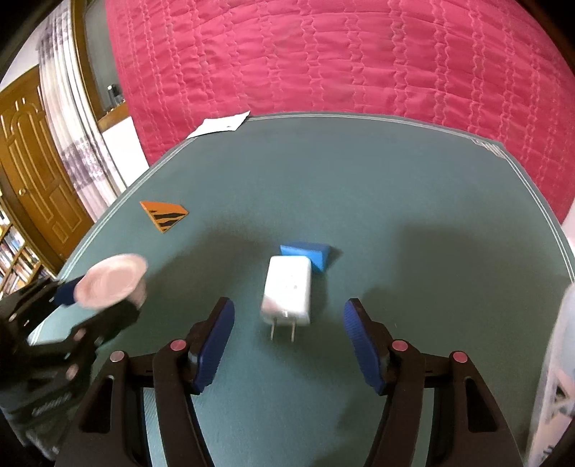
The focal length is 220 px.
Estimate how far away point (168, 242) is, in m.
0.22
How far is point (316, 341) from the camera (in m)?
0.13
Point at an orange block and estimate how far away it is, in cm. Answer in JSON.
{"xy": [164, 214], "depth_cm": 22.0}
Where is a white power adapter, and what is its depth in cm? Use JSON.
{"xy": [288, 281], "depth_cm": 14.0}
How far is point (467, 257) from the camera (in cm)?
14.8
